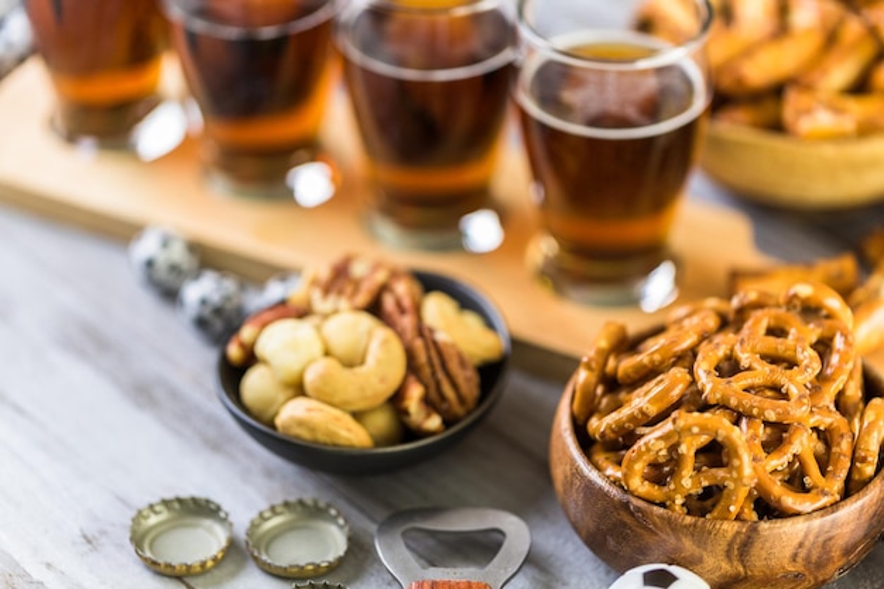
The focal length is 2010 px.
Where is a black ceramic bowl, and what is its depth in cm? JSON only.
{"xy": [389, 452], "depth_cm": 62.3}
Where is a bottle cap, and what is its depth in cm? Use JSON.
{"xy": [298, 538], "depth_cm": 63.4}
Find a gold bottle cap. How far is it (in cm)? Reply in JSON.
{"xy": [181, 536], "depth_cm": 63.3}
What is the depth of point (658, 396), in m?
0.582
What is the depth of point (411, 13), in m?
0.704
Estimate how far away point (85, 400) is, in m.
0.687
